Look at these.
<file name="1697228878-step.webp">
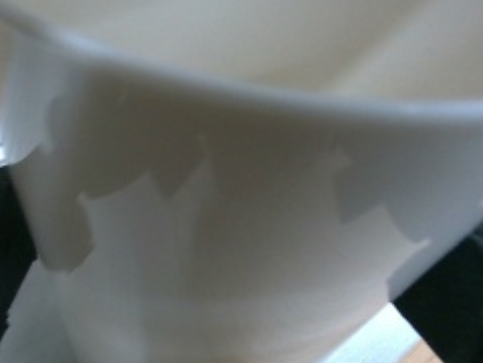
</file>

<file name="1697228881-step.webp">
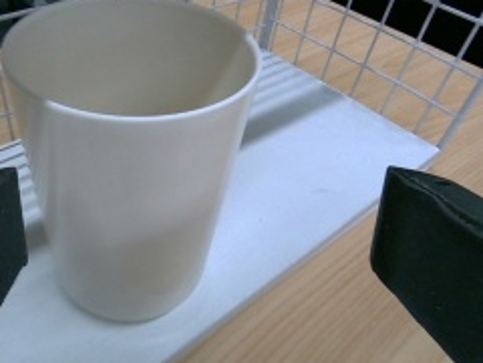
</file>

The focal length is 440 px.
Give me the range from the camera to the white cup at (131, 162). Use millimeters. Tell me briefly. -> The depth is 106 mm.
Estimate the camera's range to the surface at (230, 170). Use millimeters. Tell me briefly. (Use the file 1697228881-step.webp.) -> The camera is 139 mm from the surface at (230, 170).
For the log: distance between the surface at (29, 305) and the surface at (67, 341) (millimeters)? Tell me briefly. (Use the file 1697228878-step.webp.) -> It comes to 16 mm.
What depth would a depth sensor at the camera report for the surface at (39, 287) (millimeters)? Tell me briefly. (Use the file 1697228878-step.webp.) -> Around 114 mm.
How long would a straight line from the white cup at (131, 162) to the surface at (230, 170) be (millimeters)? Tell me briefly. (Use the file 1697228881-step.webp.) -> Approximately 40 mm.
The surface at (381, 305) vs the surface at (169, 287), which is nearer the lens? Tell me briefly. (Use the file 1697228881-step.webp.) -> The surface at (169, 287) sits closer.
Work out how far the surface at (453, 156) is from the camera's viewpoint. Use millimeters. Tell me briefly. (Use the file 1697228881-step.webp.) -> Approximately 328 mm.
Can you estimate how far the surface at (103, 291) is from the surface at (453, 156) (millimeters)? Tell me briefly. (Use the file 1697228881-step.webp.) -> It's about 269 mm.
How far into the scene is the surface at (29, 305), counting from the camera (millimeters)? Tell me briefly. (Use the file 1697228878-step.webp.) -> It's roughly 116 mm from the lens.
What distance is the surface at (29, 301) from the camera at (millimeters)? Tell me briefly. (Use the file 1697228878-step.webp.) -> Somewhere near 117 mm.
